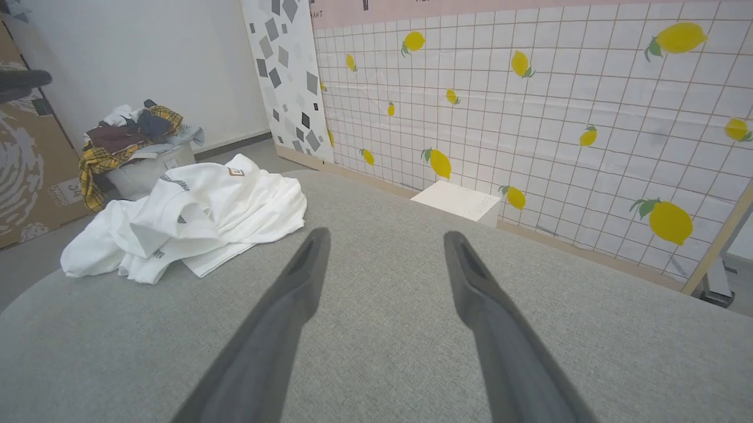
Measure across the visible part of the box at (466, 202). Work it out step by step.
Physical span ≈ 23.3 cm
Edge pixels: (426, 189), (498, 213)
Span in pixels = sqrt((498 - 426)^2 + (213 - 189)^2) = 76 px
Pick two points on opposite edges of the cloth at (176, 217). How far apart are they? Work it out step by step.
Physical span ≈ 11.5 cm
Edge pixels: (158, 180), (205, 275)
Span in pixels = sqrt((205 - 158)^2 + (275 - 180)^2) = 106 px
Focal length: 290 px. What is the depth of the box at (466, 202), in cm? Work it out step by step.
Distance from the camera = focal length * physical span / span in pixels = 290 * 23.3 / 76 = 88.9 cm
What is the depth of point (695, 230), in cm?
58.1
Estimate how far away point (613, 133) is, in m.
0.616
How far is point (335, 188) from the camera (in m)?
0.503
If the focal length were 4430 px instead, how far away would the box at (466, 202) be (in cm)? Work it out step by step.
Distance from the camera = focal length * physical span / span in pixels = 4430 * 23.3 / 76 = 1358.1 cm
